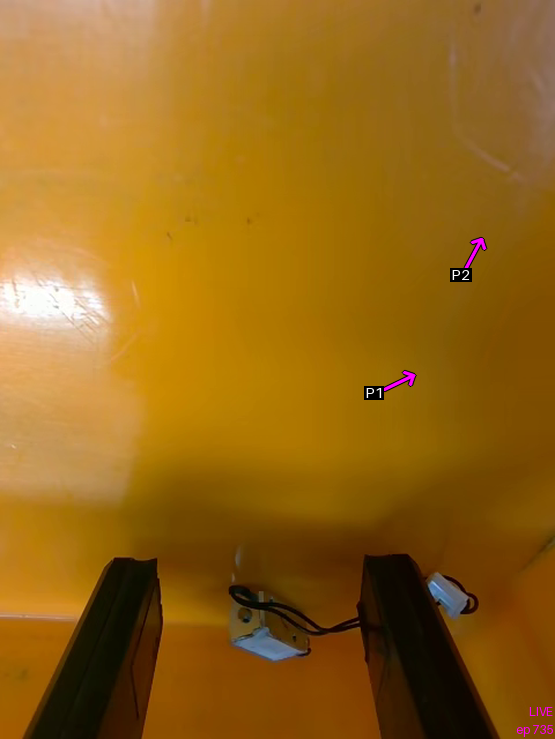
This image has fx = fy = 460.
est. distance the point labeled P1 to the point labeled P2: 0.024m
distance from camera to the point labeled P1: 0.074m
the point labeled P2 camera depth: 0.061m
